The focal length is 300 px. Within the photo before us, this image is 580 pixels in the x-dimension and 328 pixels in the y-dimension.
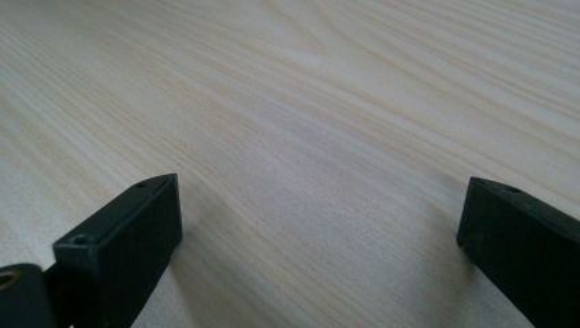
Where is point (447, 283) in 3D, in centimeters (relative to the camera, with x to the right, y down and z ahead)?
(4.9, 3.7, 9.2)

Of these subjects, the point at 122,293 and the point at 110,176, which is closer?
the point at 122,293

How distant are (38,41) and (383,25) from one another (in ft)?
0.55

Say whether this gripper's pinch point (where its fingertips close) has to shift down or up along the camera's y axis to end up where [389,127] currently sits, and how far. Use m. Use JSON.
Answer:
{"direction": "up", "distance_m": 0.021}

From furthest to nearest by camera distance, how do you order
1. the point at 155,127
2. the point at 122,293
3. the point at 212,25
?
the point at 212,25 > the point at 155,127 > the point at 122,293

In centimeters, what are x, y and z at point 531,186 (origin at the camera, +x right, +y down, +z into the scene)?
(8.7, 0.8, 10.7)

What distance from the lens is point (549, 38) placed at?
14.1 cm

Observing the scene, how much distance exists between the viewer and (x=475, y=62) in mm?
135

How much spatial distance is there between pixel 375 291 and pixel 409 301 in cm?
1.0

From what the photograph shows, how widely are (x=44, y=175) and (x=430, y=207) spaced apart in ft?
0.46

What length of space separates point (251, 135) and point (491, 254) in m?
0.09

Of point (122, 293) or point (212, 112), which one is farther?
point (212, 112)

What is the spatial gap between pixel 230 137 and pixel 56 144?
0.07 m

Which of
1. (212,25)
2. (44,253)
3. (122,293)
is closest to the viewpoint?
(122,293)

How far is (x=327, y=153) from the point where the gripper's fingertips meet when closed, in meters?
0.01

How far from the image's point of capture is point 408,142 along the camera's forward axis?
0.378ft

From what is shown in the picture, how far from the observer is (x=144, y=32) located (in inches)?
5.68

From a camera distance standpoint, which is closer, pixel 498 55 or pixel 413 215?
pixel 413 215

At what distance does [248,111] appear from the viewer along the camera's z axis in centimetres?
12.2

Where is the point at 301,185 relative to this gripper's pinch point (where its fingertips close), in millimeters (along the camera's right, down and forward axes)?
(-4, 1, -5)

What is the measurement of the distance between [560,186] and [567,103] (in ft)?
0.14

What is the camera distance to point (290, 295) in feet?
0.30

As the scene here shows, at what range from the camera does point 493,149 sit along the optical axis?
114mm

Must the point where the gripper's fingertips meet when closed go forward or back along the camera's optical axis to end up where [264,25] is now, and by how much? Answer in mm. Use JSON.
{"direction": "forward", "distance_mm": 34}

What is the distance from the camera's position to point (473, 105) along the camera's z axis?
12.3cm

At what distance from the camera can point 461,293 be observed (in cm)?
9.0

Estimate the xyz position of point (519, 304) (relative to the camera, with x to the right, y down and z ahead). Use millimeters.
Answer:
(52, 32, 67)
